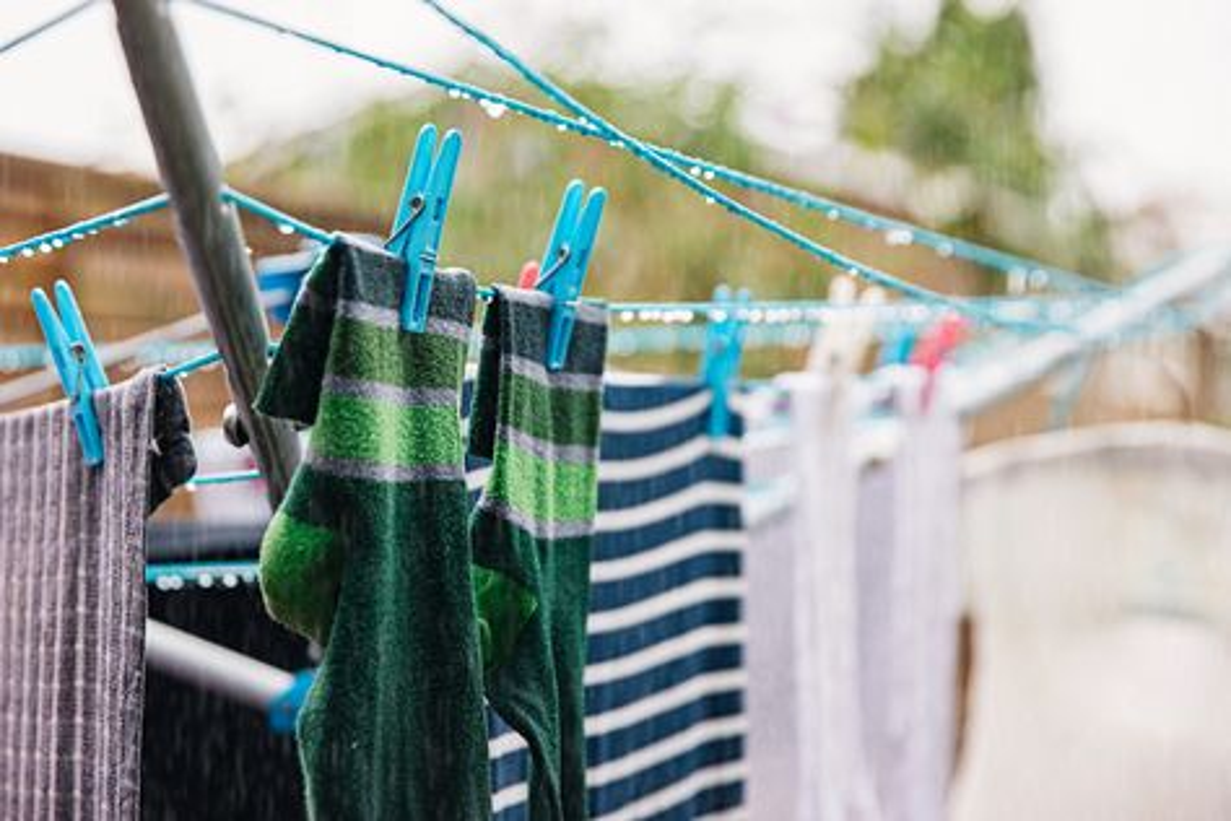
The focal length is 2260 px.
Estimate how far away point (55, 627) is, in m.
0.955
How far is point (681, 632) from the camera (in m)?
1.170
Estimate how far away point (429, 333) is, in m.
0.885
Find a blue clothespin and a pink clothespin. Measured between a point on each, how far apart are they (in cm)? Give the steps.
Blue clothespin: at (424, 219), depth ≈ 87.1 cm
Pink clothespin: at (938, 349), depth ≈ 142.0 cm
Offset across the image ≈ 27.8 cm
Depth offset = 142.0 − 87.1 = 54.9 cm
Total distance = √(offset across the image² + depth offset²) = √(27.8² + 54.9²) = 61.5 cm
